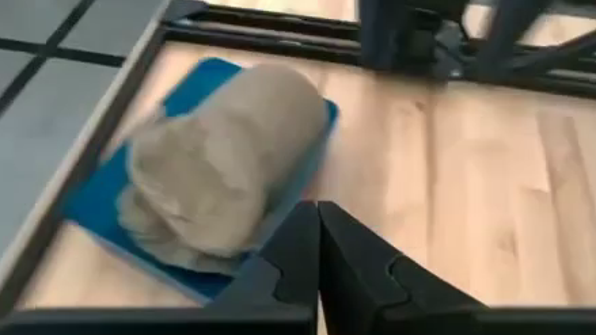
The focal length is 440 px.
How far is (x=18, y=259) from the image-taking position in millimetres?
432

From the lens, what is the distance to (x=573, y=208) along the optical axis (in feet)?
1.677

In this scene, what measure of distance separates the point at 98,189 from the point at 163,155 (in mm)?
75

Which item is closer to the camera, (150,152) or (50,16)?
(150,152)

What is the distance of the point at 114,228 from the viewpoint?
0.438m

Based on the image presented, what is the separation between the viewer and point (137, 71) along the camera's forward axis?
1.959 ft

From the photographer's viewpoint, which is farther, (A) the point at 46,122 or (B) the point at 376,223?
(A) the point at 46,122

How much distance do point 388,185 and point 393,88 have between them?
0.532 feet

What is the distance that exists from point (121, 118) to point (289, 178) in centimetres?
25.7

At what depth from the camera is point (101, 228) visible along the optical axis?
1.409 ft

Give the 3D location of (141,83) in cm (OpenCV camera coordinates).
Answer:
(-21.7, -11.7, 59.5)

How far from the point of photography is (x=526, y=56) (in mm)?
598

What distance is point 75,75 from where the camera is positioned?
6.146 feet

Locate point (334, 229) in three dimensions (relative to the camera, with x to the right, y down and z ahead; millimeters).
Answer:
(7, 12, 88)

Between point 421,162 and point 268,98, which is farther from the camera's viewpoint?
point 421,162

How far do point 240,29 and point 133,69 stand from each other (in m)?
0.173

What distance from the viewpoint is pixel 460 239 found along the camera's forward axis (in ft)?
1.582
